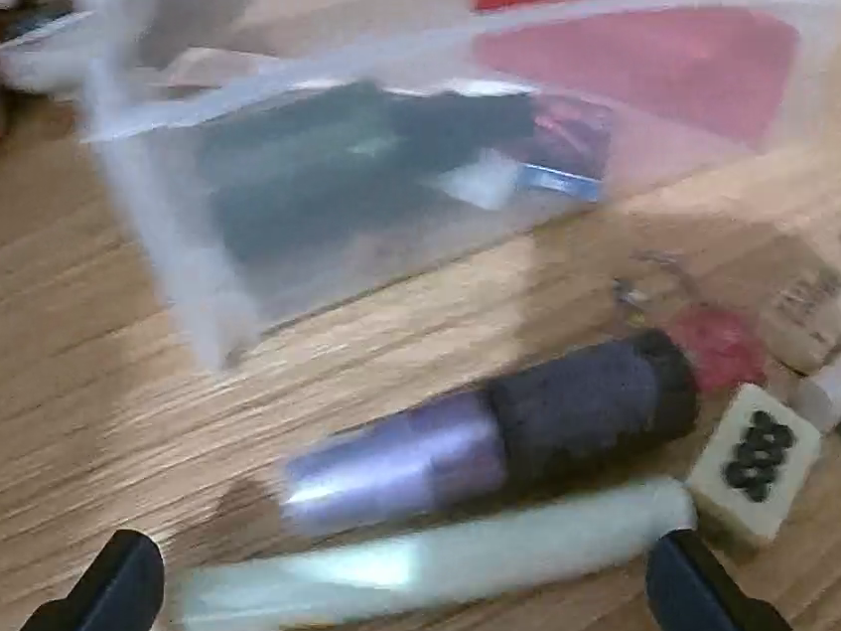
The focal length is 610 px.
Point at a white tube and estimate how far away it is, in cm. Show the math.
Pixel: (585, 533)
Endpoints: (426, 529), (441, 606)
Span in pixels = sqrt((441 - 426)**2 + (606 - 529)**2) = 78 px
True span ~ 1.6 cm
Distance = focal length * true span / span in pixels = 610 * 1.6 / 78 = 12.5 cm
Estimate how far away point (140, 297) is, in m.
0.177
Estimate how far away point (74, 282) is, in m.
0.183
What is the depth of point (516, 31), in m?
0.117
